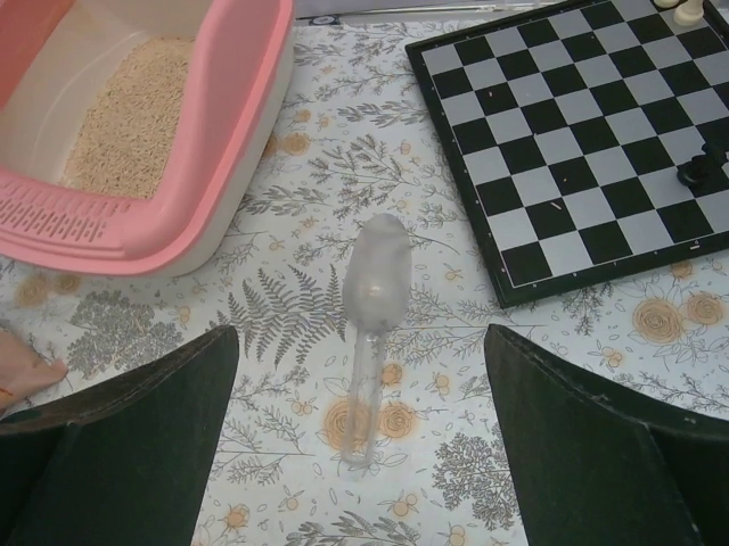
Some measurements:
> How far would I have to move to get from point x=216, y=55 to the scoop seen at x=376, y=279 in a straight line, in centimeters? Answer in JSON.
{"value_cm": 23.2}
> So how far away from us is the scoop seen at x=376, y=279 in this picture, in centimeters? Answer in JSON.
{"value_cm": 39.6}
> I'm wondering how far point x=617, y=441 is from point x=608, y=488. Use centimeters. Answer in JSON.
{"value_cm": 0.9}
